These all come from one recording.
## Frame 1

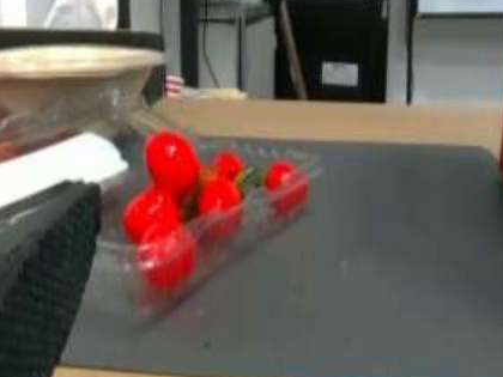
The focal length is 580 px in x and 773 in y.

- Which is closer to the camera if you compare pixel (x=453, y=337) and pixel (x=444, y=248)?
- pixel (x=453, y=337)
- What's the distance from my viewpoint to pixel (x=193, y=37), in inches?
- 59.8 in
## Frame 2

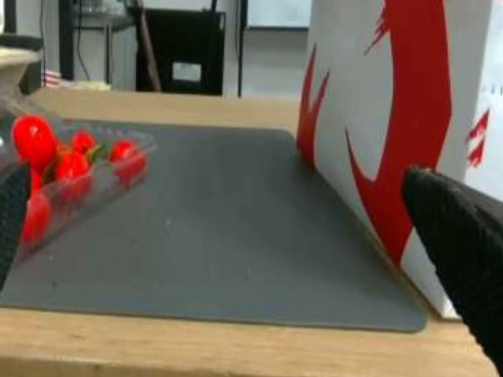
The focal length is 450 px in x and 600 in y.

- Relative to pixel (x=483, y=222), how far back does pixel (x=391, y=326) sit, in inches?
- 6.3 in
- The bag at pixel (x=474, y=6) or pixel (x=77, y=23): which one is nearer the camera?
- the bag at pixel (x=474, y=6)
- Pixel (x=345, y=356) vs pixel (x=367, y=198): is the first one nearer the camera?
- yep
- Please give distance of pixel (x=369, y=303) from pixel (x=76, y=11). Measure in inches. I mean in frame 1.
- 25.4 in
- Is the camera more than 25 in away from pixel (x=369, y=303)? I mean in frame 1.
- nope
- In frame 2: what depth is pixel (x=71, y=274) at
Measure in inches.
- 10.4 in
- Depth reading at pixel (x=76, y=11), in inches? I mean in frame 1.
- 32.4 in
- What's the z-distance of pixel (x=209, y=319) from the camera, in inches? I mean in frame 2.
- 9.6 in
